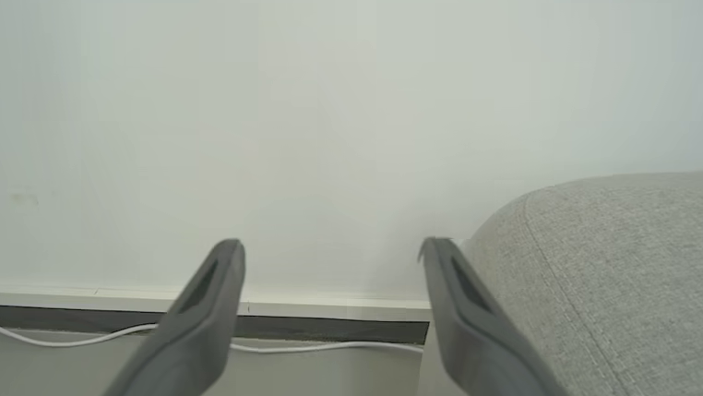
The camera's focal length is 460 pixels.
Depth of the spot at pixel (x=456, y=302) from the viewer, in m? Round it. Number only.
0.09
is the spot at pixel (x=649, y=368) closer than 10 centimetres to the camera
No
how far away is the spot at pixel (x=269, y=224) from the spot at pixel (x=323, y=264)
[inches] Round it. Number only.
3
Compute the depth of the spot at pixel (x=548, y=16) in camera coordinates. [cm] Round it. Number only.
37
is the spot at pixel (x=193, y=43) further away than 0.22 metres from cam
Yes
